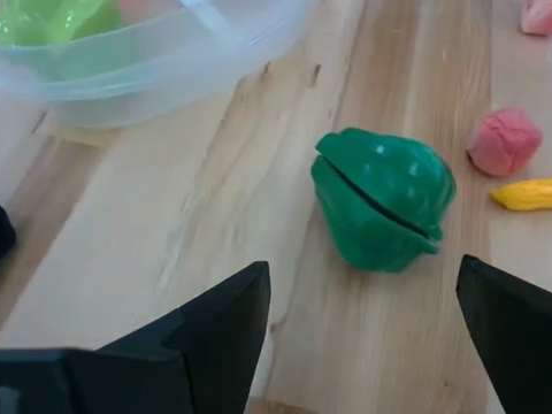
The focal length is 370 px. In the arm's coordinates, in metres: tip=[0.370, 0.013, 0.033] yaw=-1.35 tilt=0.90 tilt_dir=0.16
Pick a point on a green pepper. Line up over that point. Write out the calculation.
Green pepper: pixel (383, 198)
Going straight down, the gripper lands at: (347, 312)
Gap right in the picture: about 0.007 m
Gap up in the picture: about 0.024 m
Picture right, in the arm's axes = (cos(yaw), sin(yaw)) = (cos(-1.35), sin(-1.35)) = (0.219, -0.976)
Picture up, in the arm's axes = (-sin(yaw), cos(yaw)) = (0.976, 0.219)
Move = gap right * picture right + gap up * picture up = 0.007 * (0.219, -0.976) + 0.024 * (0.976, 0.219) = (0.025, -0.002) m
Target = tip + move = (0.370, 0.013) + (0.025, -0.002) = (0.395, 0.011) m
Length of the move = sqrt(0.025^2 + (-0.002)^2) = 0.025 m
Lined up before moving (within 0.02 m)? 0.025 >= 0.02, so no
